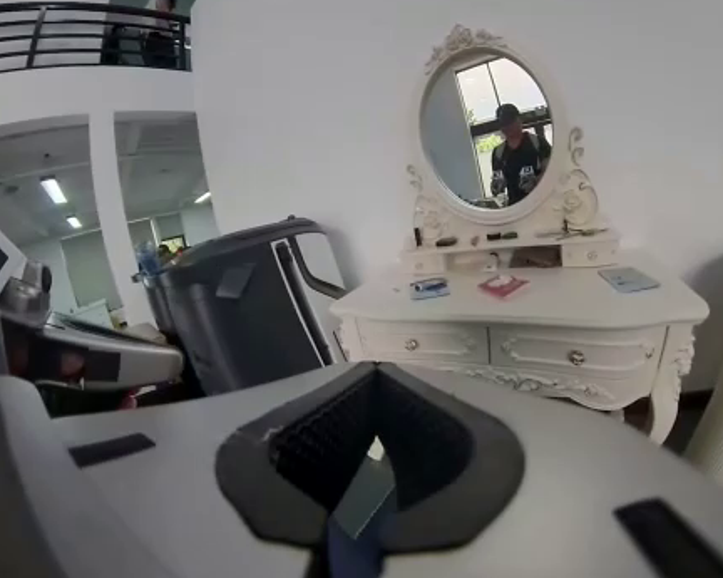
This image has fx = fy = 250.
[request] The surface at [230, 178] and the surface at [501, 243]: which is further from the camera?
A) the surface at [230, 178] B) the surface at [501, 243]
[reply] A)
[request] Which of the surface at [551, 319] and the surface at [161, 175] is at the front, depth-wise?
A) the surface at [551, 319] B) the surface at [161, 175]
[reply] A)
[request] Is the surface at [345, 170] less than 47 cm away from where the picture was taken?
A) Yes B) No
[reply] B)
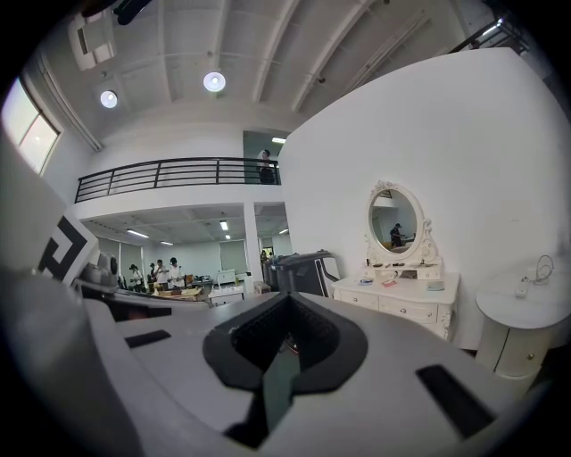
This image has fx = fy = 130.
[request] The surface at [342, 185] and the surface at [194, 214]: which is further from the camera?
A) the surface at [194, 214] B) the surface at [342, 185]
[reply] A)
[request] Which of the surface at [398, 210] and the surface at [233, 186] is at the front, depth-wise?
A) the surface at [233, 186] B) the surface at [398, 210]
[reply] B)
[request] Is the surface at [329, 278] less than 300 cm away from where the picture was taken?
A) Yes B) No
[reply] A)
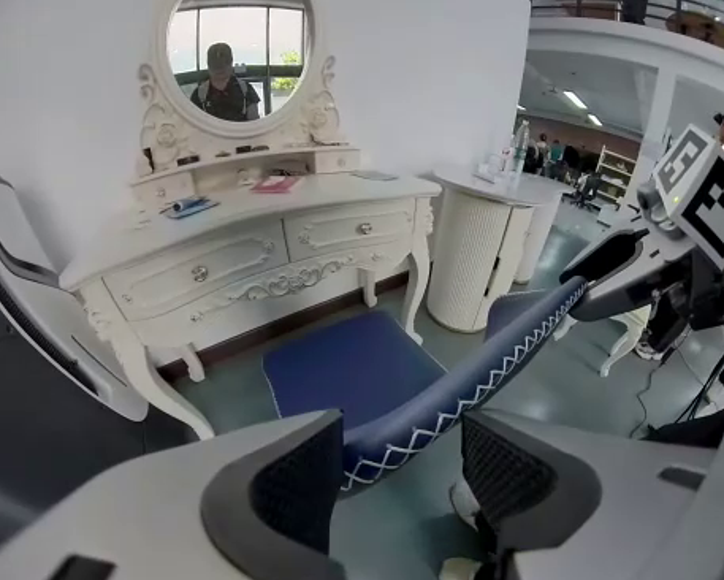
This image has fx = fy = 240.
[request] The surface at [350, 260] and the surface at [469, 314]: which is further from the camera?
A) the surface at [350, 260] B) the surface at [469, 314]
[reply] B)
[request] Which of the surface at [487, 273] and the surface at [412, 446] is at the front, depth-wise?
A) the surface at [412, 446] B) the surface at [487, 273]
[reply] A)
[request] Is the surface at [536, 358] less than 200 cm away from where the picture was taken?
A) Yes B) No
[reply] A)
